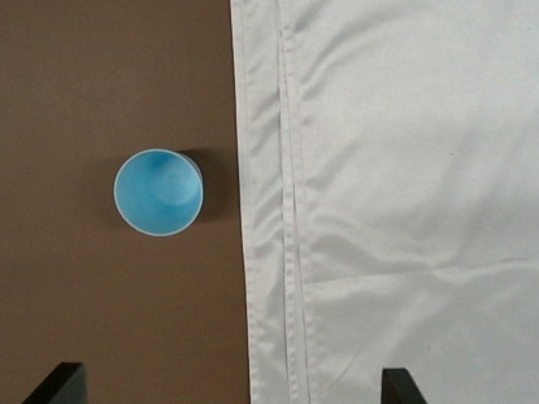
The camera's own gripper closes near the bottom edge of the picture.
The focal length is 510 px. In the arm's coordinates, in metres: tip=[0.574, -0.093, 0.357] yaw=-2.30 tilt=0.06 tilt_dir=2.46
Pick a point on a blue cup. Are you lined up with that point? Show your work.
Blue cup: at (156, 191)
Where the gripper would land: (255, 210)
Gap right in the image ≈ -0.101 m
Gap up in the image ≈ 0.022 m
Image right, in the arm's axes = (cos(yaw), sin(yaw)) = (cos(-2.30), sin(-2.30)) = (-0.666, -0.746)
Image up, in the arm's axes = (-sin(yaw), cos(yaw)) = (0.746, -0.666)
Move = gap right × image right + gap up × image up = -0.101 × (-0.666, -0.746) + 0.022 × (0.746, -0.666) = (0.084, 0.061) m
New position = tip + move = (0.574, -0.093) + (0.084, 0.061) = (0.658, -0.032) m
Distance to move = √(0.084² + 0.061²) = 0.104 m
Lined up (within 0.02 m)? 0.104 ≥ 0.02, so no
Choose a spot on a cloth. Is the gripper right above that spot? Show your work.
Cloth: at (457, 61)
Where the gripper would land: (255, 210)
Gap right in the image ≈ 0.204 m
Gap up in the image ≈ 0.144 m
Image right, in the arm's axes = (cos(yaw), sin(yaw)) = (cos(-2.30), sin(-2.30)) = (-0.666, -0.746)
Image up, in the arm's axes = (-sin(yaw), cos(yaw)) = (0.746, -0.666)
Move = gap right × image right + gap up × image up = 0.204 × (-0.666, -0.746) + 0.144 × (0.746, -0.666) = (-0.028, -0.248) m
New position = tip + move = (0.574, -0.093) + (-0.028, -0.248) = (0.546, -0.341) m
Distance to move = √((-0.028)² + (-0.248)²) = 0.250 m
Lined up (within 0.02 m)? 0.250 ≥ 0.02, so no
